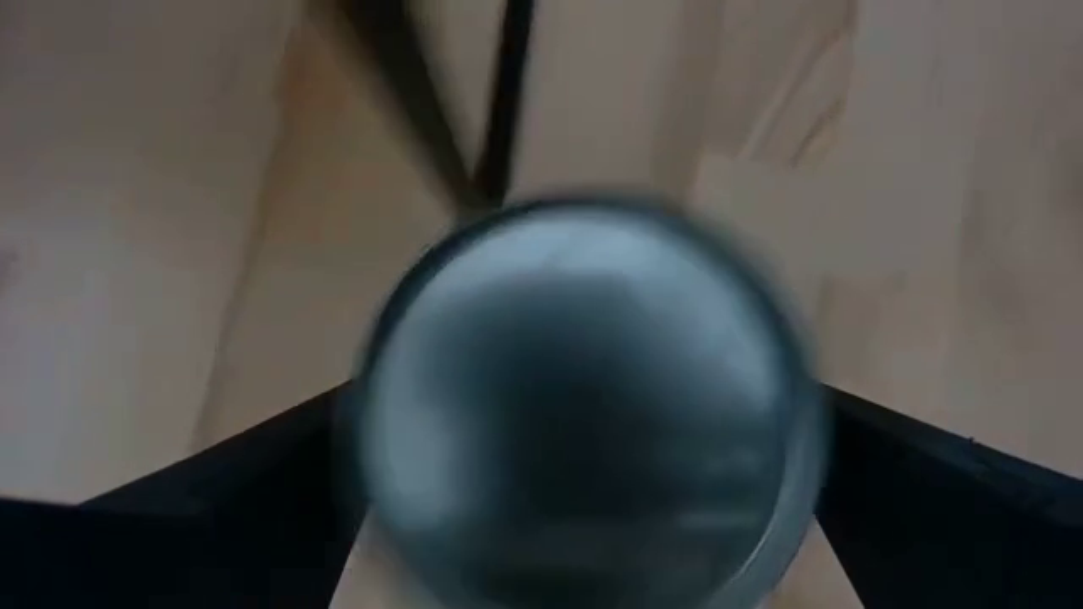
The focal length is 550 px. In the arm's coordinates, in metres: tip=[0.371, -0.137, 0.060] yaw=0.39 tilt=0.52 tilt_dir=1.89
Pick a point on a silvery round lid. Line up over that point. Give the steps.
Silvery round lid: pixel (593, 430)
Going straight down, the gripper lands at: (595, 404)
Gap right in the image: about -0.004 m
Gap up in the image: about -0.004 m
Image right, in the arm's axes = (cos(yaw), sin(yaw)) = (cos(0.39), sin(0.39)) = (0.925, 0.380)
Image up, in the arm's axes = (-sin(yaw), cos(yaw)) = (-0.380, 0.925)
Move = gap right * image right + gap up * image up = -0.004 * (0.925, 0.380) + (-0.004) * (-0.380, 0.925) = (-0.002, -0.005) m
Target = tip + move = (0.371, -0.137) + (-0.002, -0.005) = (0.369, -0.142) m
Length of the move = sqrt((-0.002)^2 + (-0.005)^2) = 0.005 m
Already lined up (within 0.02 m)? 0.005 < 0.02, so yes
